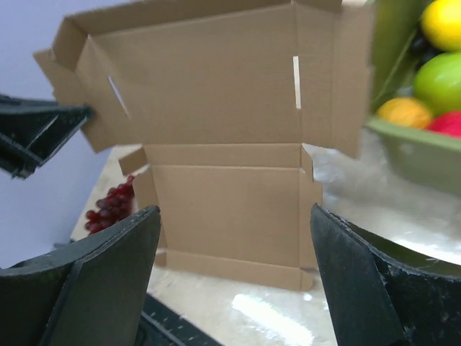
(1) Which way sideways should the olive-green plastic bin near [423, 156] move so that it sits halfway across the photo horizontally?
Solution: Left.
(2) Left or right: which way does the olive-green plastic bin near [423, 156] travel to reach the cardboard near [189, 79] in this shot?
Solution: Left.
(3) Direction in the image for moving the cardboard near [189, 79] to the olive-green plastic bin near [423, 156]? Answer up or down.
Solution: Down.
